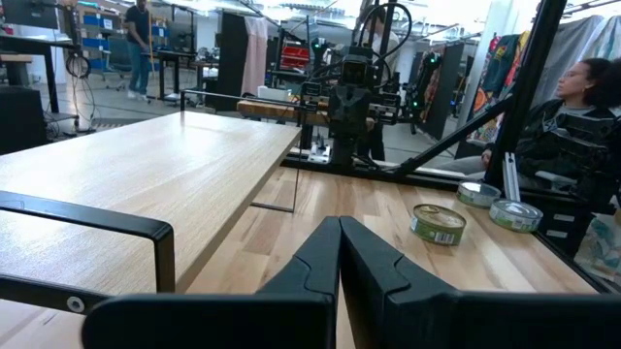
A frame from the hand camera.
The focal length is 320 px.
**After a quarter turn to the left, which edge would the green-labelled tuna tin at x=439, y=224 be closer to, the bottom or top?**
top

**Turn this picture through a full turn: is the silver-lidded tin at x=477, y=194 then on the right or left of it?**
right

**If only the left half of the picture were kept, would the silver-lidded tin at x=477, y=194 be cropped out?**
yes

